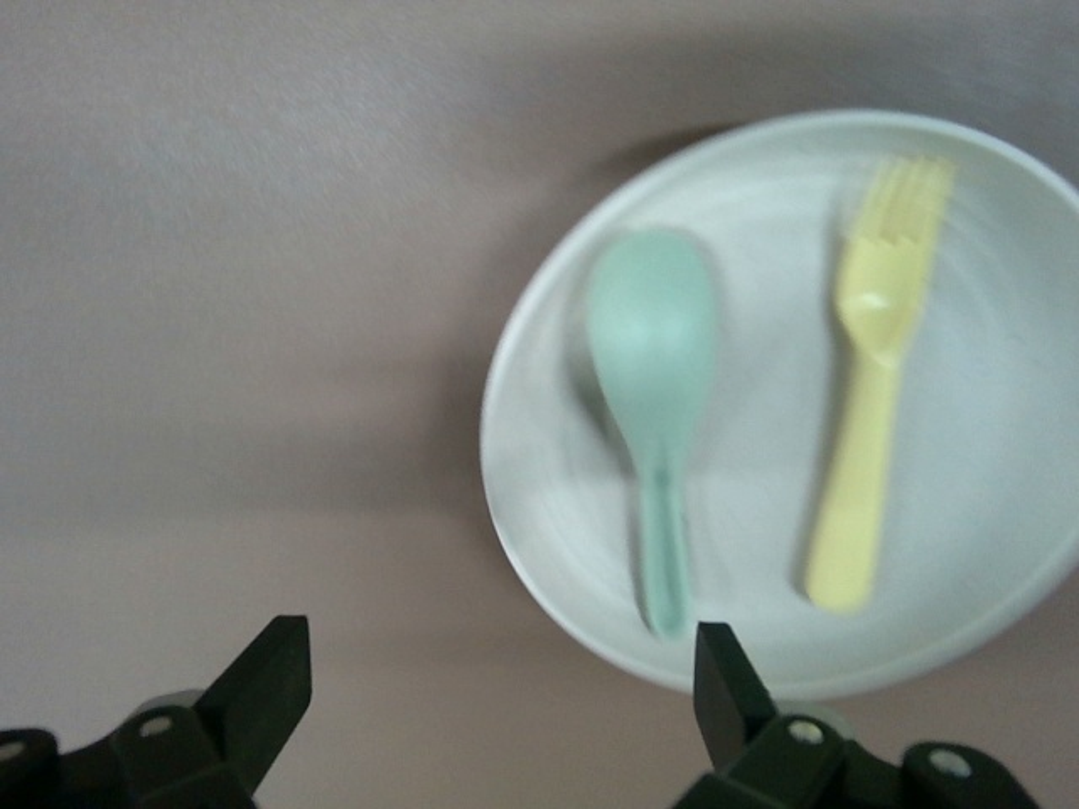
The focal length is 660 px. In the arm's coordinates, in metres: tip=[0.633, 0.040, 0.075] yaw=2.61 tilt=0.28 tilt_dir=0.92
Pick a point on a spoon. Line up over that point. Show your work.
Spoon: at (649, 312)
Where the gripper would land: (519, 537)
Gap right in the picture ~ 0.042 m
Gap up in the picture ~ 0.073 m
Picture right, in the arm's axes = (cos(yaw), sin(yaw)) = (cos(2.61), sin(2.61)) = (-0.862, 0.507)
Picture up, in the arm's axes = (-sin(yaw), cos(yaw)) = (-0.507, -0.862)
Move = gap right * picture right + gap up * picture up = 0.042 * (-0.862, 0.507) + 0.073 * (-0.507, -0.862) = (-0.073, -0.042) m
New position = tip + move = (0.633, 0.040) + (-0.073, -0.042) = (0.560, -0.002) m
Length of the move = sqrt((-0.073)**2 + (-0.042)**2) = 0.084 m
Lined up before the move (within 0.02 m)? 0.084 >= 0.02, so no
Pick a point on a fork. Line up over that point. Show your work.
Fork: at (885, 265)
Where the gripper would land: (519, 537)
Gap right in the picture ~ 0.112 m
Gap up in the picture ~ 0.086 m
Picture right, in the arm's axes = (cos(yaw), sin(yaw)) = (cos(2.61), sin(2.61)) = (-0.862, 0.507)
Picture up, in the arm's axes = (-sin(yaw), cos(yaw)) = (-0.507, -0.862)
Move = gap right * picture right + gap up * picture up = 0.112 * (-0.862, 0.507) + 0.086 * (-0.507, -0.862) = (-0.140, -0.017) m
New position = tip + move = (0.633, 0.040) + (-0.140, -0.017) = (0.493, 0.023) m
Length of the move = sqrt((-0.140)**2 + (-0.017)**2) = 0.141 m
Lined up before the move (within 0.02 m)? 0.141 >= 0.02, so no
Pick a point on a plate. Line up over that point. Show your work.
Plate: at (983, 506)
Where the gripper would land: (519, 537)
Gap right in the picture ~ 0.163 m
Gap up in the picture ~ 0.001 m
Picture right, in the arm's axes = (cos(yaw), sin(yaw)) = (cos(2.61), sin(2.61)) = (-0.862, 0.507)
Picture up, in the arm's axes = (-sin(yaw), cos(yaw)) = (-0.507, -0.862)
Move = gap right * picture right + gap up * picture up = 0.163 * (-0.862, 0.507) + 0.001 * (-0.507, -0.862) = (-0.141, 0.082) m
New position = tip + move = (0.633, 0.040) + (-0.141, 0.082) = (0.492, 0.122) m
Length of the move = sqrt((-0.141)**2 + 0.082**2) = 0.163 m
Lined up before the move (within 0.02 m)? 0.163 >= 0.02, so no
